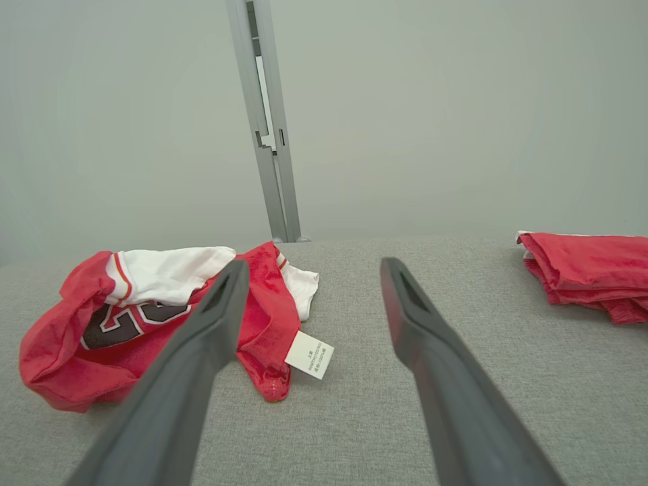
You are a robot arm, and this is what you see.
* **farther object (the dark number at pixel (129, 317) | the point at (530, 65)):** the point at (530, 65)
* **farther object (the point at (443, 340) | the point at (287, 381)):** the point at (287, 381)
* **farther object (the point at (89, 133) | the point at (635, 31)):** the point at (89, 133)
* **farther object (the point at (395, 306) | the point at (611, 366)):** the point at (611, 366)
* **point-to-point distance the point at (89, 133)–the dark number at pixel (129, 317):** 0.713 metres
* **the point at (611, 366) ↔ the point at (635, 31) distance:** 0.669 metres
